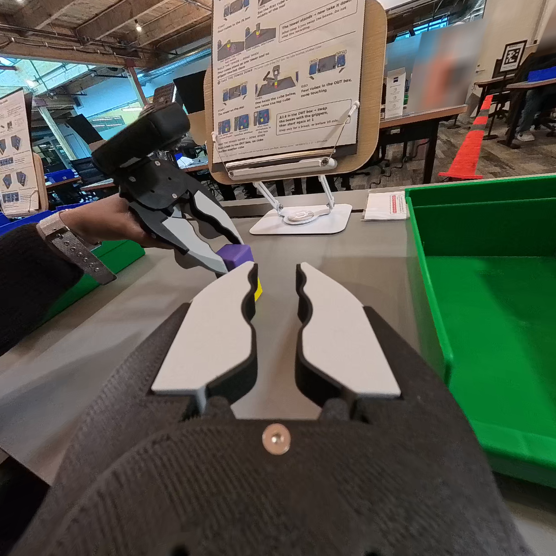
Judging by eye, the white stand @ x=301, y=224 is 540 mm from the camera.
Comparing pixel x=493, y=332 and the instruction board @ x=288, y=75, the smaller distance from the camera belongs to pixel x=493, y=332.
The green bin @ x=421, y=270 is at a depth of 175 mm.
From where the picture was taken, the grey table @ x=346, y=249 is about 419 mm away.
In camera coordinates, pixel x=530, y=77 has a depth of 2839 mm.
